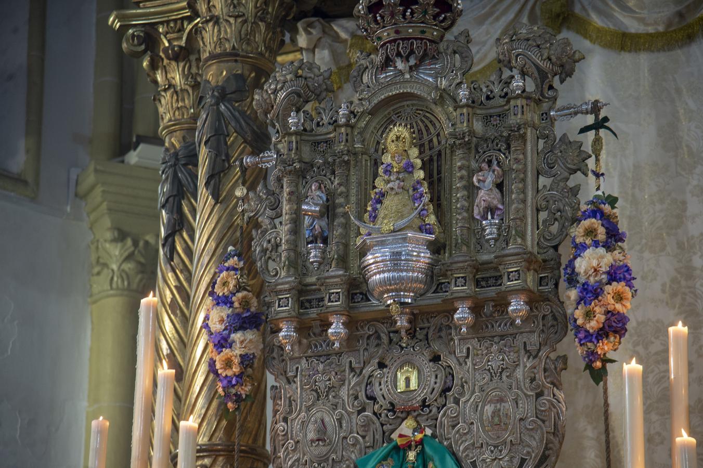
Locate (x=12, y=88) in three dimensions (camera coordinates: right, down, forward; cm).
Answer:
(-231, -100, 865)

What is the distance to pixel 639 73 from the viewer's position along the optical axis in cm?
670

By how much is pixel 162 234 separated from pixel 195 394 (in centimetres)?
109

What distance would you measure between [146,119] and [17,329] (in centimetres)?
177

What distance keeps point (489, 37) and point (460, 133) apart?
1576 millimetres

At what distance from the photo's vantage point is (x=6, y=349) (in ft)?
26.2

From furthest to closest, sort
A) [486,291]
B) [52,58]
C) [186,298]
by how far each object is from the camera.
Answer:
[52,58] → [186,298] → [486,291]

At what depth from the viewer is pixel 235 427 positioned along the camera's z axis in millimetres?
6516

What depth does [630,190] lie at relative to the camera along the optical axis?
6.55 m

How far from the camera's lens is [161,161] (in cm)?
739

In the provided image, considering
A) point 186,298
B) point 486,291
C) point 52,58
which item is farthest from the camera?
point 52,58

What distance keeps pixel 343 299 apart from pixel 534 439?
3.57 ft

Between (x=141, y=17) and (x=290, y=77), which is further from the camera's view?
(x=141, y=17)

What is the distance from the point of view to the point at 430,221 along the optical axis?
5.72 m

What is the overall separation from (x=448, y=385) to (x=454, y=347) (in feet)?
0.57

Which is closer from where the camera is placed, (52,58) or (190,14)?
(190,14)

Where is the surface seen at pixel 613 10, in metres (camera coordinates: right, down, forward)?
(1.40, -1.20, 6.78)

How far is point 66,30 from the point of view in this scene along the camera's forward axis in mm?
8984

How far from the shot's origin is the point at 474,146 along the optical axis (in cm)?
576

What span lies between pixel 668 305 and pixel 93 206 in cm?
412

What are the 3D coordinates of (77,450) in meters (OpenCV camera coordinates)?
(-1.79, 1.41, 8.27)

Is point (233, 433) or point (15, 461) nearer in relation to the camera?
point (233, 433)

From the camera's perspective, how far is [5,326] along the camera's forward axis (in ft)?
26.3
